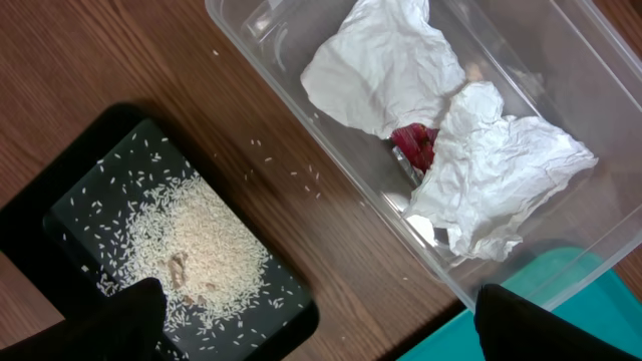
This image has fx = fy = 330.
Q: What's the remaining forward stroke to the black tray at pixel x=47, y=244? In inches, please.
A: 7.7 inches
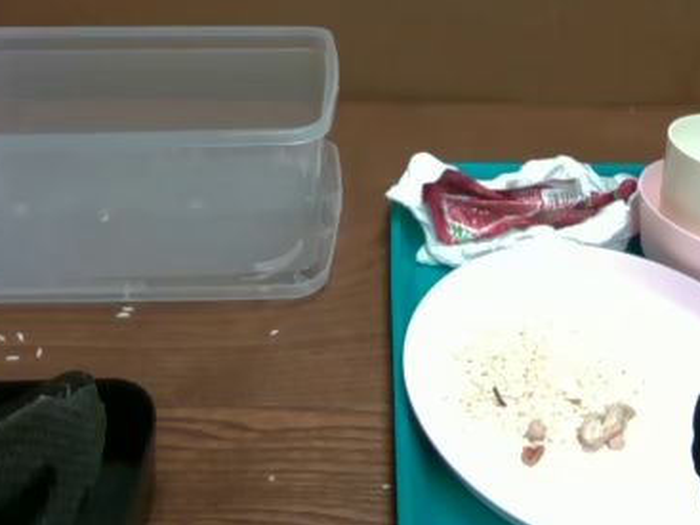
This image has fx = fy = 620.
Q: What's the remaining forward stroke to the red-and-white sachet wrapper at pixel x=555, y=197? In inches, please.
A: 11.3 inches
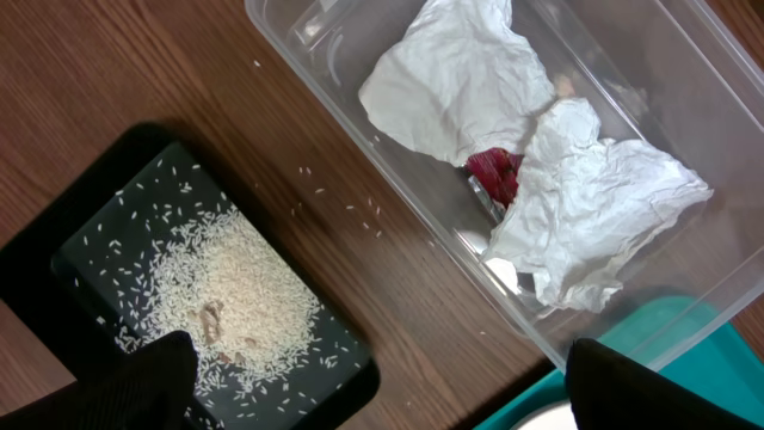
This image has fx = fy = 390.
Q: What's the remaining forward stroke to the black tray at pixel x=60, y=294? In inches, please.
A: 7.7 inches
